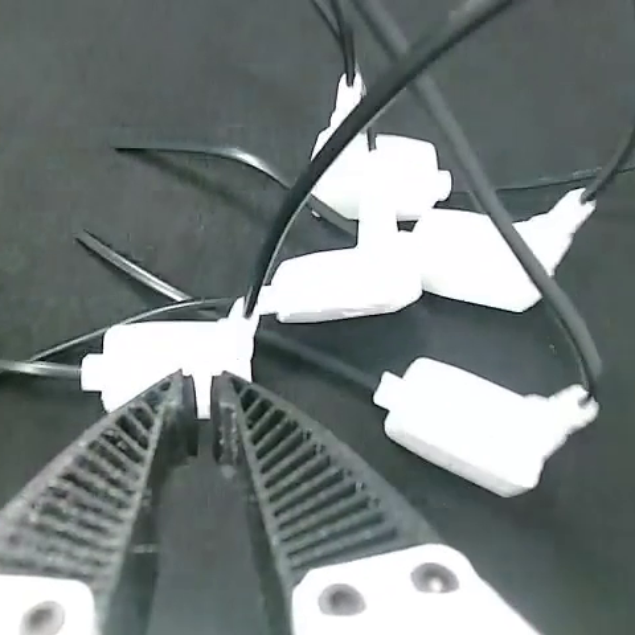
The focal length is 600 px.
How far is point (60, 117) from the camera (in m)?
0.26
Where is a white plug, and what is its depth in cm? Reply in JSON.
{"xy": [486, 433], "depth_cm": 19.1}
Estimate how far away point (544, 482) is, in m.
0.21
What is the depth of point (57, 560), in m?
0.08
